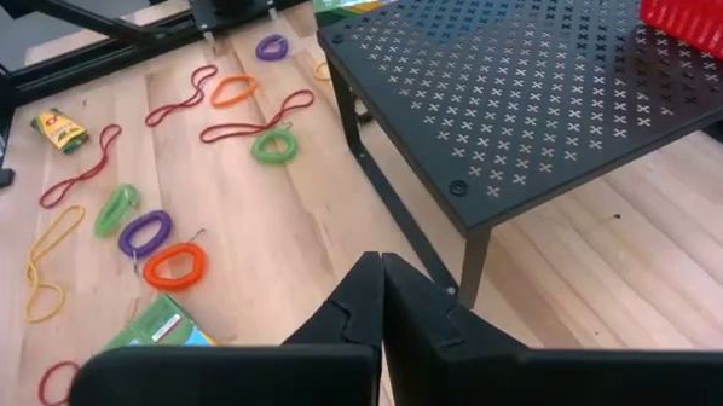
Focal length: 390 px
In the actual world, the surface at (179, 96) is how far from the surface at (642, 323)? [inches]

22.0 in

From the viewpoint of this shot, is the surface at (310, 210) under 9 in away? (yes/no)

no

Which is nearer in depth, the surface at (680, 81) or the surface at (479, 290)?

the surface at (680, 81)

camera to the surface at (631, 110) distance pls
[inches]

8.8 in

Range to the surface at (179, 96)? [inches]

20.6 in

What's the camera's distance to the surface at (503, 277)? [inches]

12.5 in

